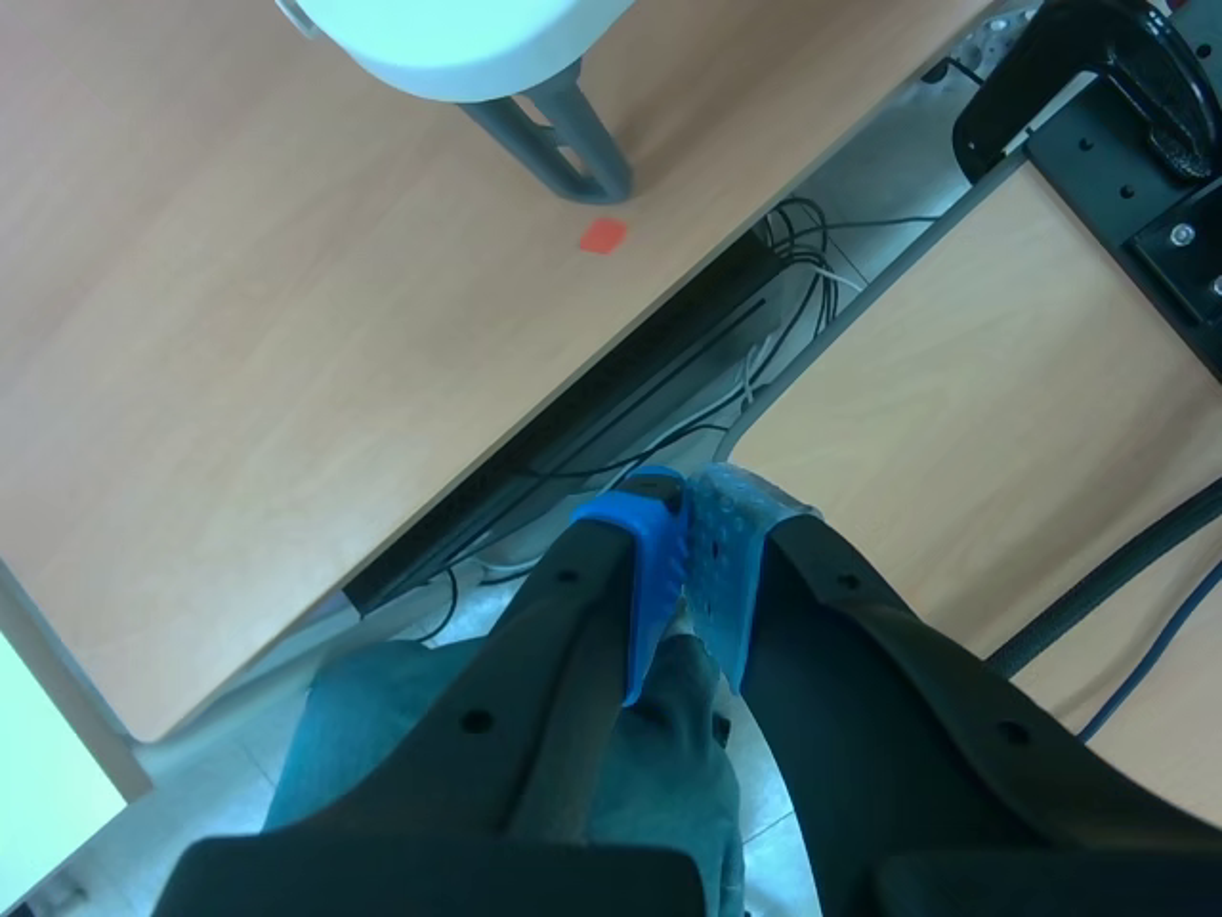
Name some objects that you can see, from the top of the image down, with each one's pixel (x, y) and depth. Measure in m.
black clamp: [1137, 155]; 0.351 m
red square sticker: [602, 235]; 0.431 m
black cable: [1089, 597]; 0.366 m
black cable: [1188, 606]; 0.367 m

